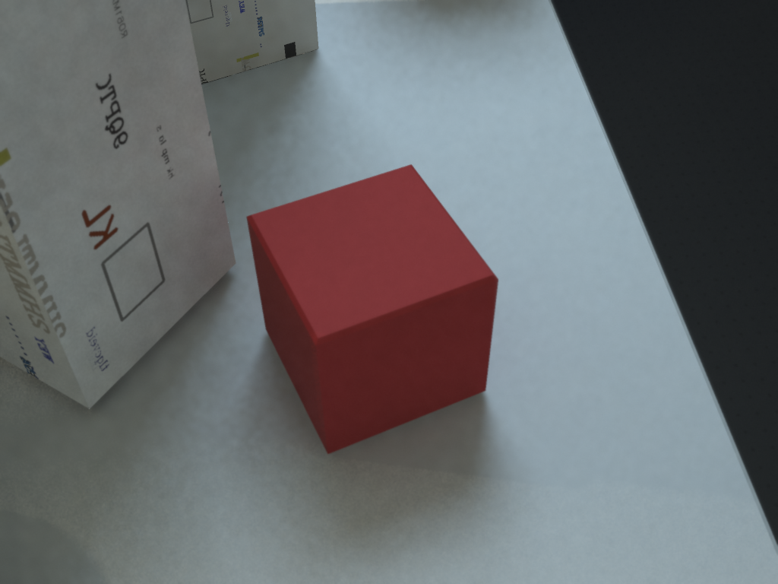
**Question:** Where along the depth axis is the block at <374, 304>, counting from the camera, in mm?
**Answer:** around 214 millimeters

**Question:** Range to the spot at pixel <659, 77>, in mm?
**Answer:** around 1580 millimeters

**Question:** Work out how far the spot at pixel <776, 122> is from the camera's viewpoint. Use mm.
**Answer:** around 1494 millimeters

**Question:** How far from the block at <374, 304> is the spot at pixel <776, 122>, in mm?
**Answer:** around 1456 millimeters

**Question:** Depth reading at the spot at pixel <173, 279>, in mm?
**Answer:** around 259 millimeters

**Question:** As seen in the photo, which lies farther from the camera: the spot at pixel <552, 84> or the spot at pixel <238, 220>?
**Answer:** the spot at pixel <552, 84>

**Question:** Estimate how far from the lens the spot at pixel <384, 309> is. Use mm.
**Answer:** around 213 millimeters

